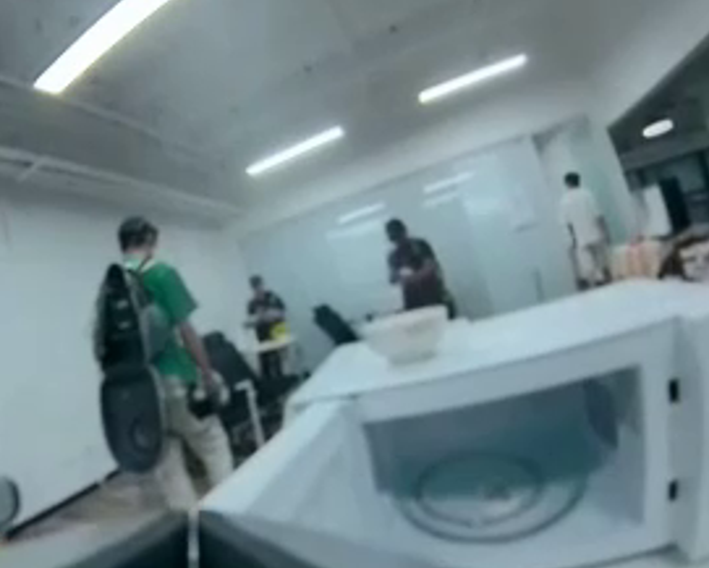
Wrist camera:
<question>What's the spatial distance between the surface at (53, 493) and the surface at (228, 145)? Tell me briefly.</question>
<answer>They're about 479 cm apart.</answer>
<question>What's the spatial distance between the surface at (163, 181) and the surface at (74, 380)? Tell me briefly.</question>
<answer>They're about 266 cm apart.</answer>
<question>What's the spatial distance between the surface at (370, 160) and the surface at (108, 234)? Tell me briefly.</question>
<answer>They're about 358 cm apart.</answer>
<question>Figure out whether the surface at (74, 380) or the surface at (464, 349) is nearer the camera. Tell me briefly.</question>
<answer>The surface at (464, 349) is nearer.</answer>
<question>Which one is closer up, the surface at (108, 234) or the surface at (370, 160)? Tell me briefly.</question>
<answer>The surface at (108, 234) is closer.</answer>
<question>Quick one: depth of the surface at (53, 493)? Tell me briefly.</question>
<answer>About 212 cm.</answer>
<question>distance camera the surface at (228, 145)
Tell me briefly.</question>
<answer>522 cm.</answer>
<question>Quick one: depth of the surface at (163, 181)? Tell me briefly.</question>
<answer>The surface at (163, 181) sits about 427 cm away.</answer>
